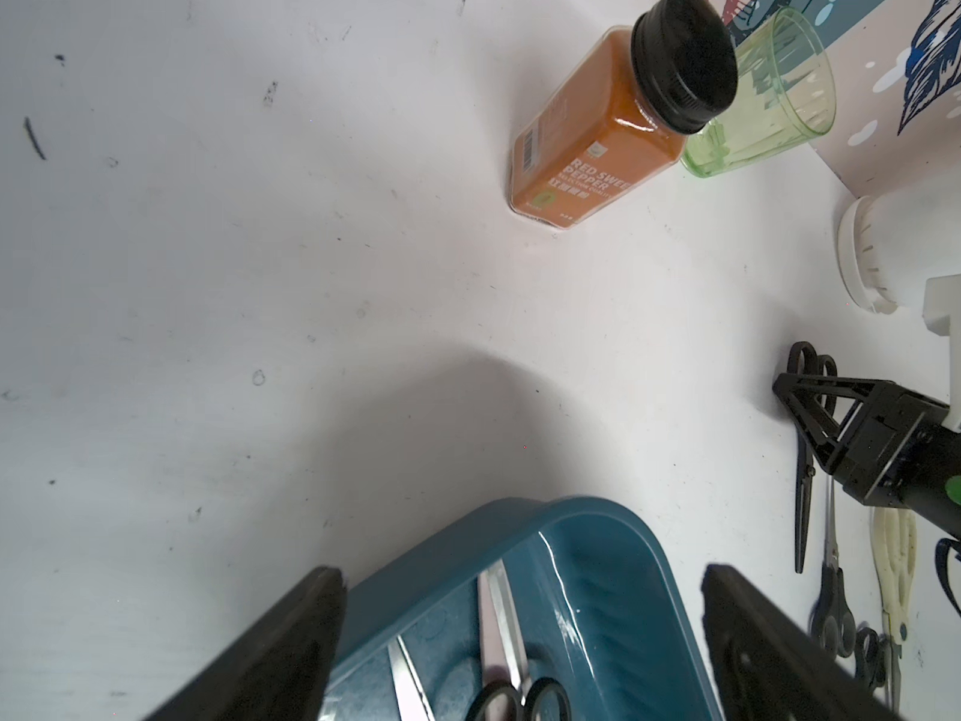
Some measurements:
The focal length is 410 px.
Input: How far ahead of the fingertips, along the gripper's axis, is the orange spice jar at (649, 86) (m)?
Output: ~0.105 m.
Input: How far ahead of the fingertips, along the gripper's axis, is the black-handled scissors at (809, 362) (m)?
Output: ~0.245 m.
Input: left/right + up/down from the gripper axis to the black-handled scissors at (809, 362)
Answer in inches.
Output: Right: 9.7 in; down: 3.0 in.
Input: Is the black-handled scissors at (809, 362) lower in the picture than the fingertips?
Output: No.
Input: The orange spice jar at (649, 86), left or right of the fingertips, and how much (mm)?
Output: Right: 44 mm.
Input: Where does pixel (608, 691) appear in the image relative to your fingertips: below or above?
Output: Below.
